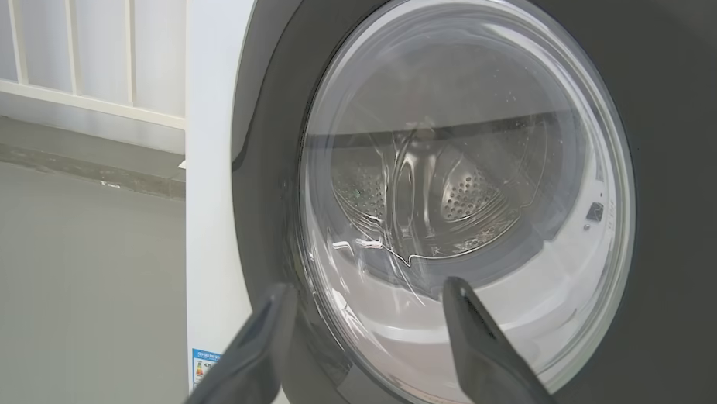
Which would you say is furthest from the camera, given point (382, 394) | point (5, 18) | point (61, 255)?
point (5, 18)

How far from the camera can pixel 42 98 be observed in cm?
101.1

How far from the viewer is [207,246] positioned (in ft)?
1.41

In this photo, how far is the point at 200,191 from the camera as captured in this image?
15.58 inches

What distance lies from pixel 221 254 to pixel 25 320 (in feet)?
1.31

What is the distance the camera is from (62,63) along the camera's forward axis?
3.236ft

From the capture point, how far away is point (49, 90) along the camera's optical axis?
1004 mm

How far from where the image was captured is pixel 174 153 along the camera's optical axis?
1.09 metres

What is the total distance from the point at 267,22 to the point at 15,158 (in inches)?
40.86

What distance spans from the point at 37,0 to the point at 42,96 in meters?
0.23

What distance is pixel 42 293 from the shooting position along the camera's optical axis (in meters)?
0.63

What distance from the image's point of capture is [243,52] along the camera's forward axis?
0.33m

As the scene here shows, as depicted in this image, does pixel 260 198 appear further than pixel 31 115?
No

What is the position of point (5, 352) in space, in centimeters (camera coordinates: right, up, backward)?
(-49.4, -21.0, -52.2)

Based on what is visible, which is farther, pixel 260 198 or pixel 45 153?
pixel 45 153

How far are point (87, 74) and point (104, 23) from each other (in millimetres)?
139

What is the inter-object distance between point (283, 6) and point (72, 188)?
0.93m

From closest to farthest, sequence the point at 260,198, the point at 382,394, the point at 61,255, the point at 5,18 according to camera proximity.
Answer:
the point at 382,394 < the point at 260,198 < the point at 61,255 < the point at 5,18

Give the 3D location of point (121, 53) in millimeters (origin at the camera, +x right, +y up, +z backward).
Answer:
(-579, 361, -957)

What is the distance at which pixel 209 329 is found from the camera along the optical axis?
1.598 ft

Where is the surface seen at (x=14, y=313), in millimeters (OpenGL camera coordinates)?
(-532, -172, -583)

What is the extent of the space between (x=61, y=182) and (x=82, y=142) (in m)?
0.14

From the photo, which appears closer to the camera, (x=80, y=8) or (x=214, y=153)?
(x=214, y=153)
